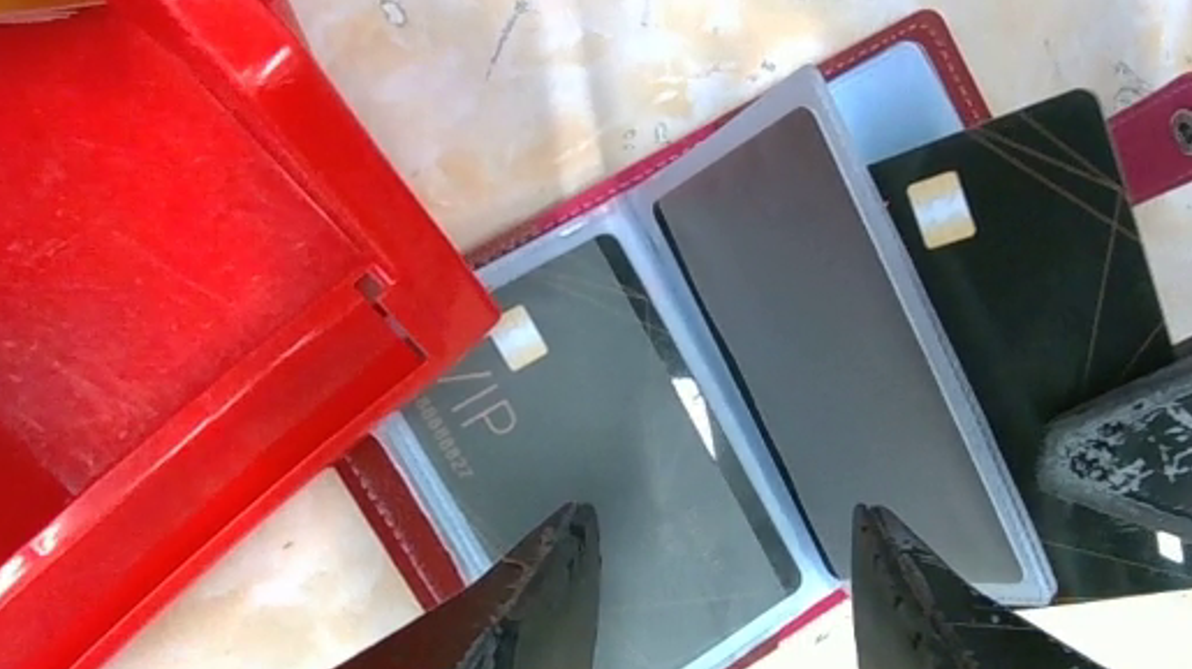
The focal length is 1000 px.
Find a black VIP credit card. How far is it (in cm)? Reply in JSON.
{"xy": [565, 420], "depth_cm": 20.8}
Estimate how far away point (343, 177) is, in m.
0.14
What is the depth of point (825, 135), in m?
0.16
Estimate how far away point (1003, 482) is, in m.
0.17
